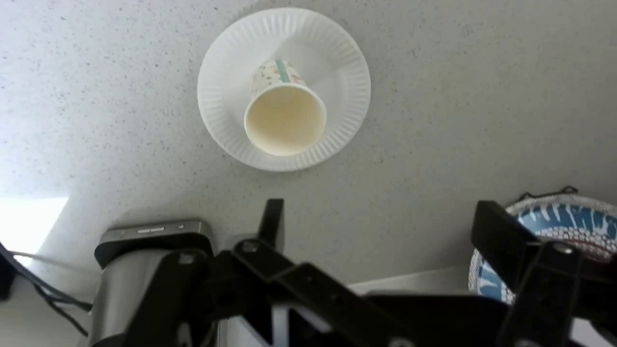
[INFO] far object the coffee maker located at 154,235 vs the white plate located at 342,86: The coffee maker
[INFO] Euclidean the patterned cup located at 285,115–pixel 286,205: 20 centimeters
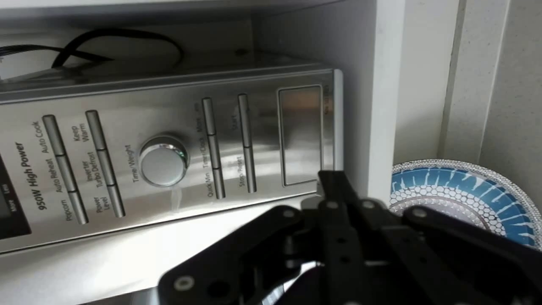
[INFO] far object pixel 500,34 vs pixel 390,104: Pixel 500,34
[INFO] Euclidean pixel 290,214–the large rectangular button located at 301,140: 10 centimeters
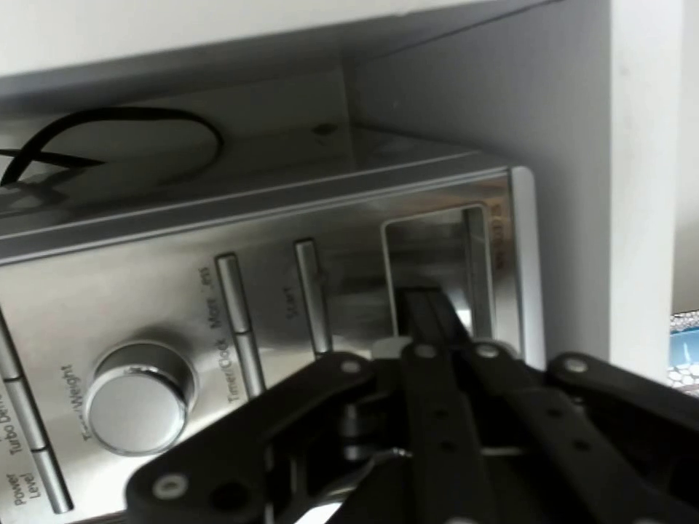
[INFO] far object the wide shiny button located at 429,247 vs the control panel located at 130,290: The wide shiny button
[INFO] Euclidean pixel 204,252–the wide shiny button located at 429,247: 6 centimeters
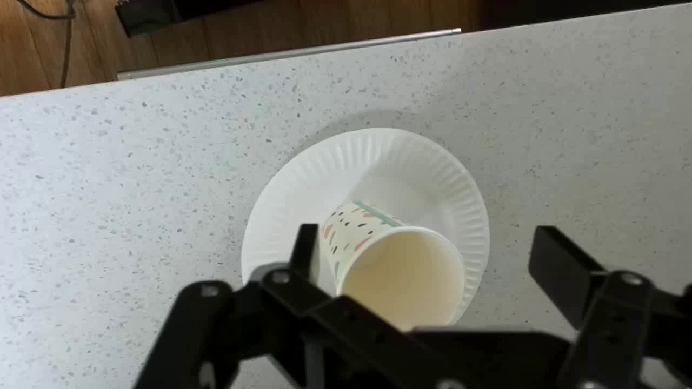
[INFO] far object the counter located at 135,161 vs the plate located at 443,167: The plate
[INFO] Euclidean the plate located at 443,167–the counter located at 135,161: 25 centimeters
